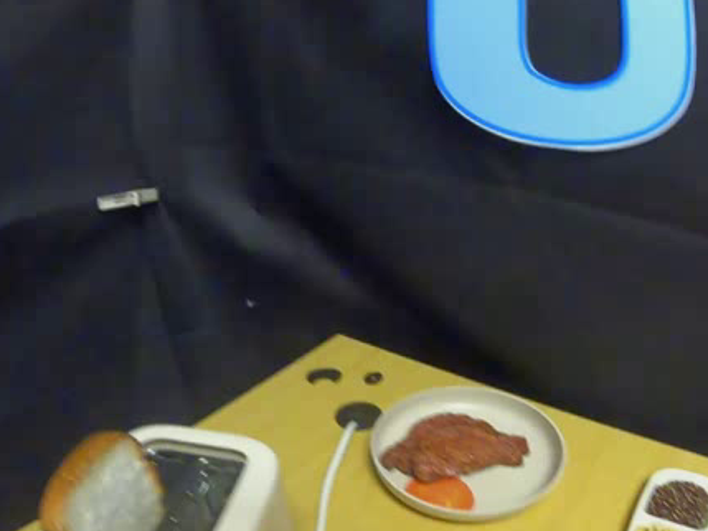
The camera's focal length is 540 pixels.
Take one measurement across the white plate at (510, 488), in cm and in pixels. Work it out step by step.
Actual span ≈ 20.5 cm
Edge pixels: (370, 453), (565, 453)
Span in the image = 565 - 370 = 195 px
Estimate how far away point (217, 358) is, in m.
0.993
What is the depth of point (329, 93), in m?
0.659
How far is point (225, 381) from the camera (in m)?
0.998
